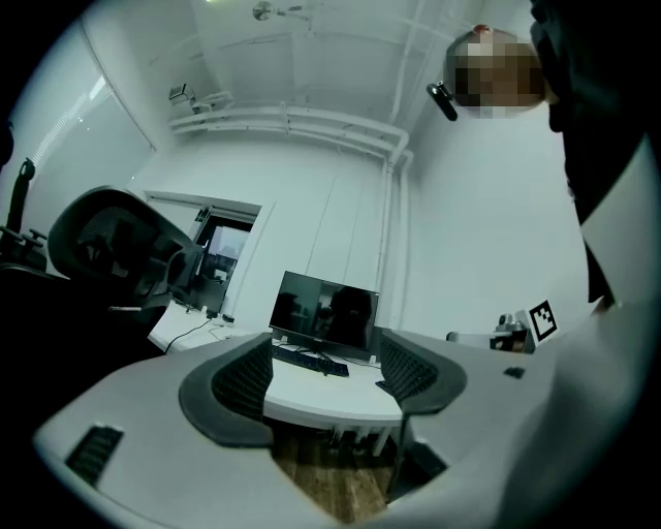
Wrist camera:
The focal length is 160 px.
Judging by eye, the keyboard at (309, 360) is seventy-one centimetres from the camera.
The monitor at (324, 314) is at a depth of ninety centimetres.
The distance from the camera to point (390, 240) is one hundred thirty-four centimetres.
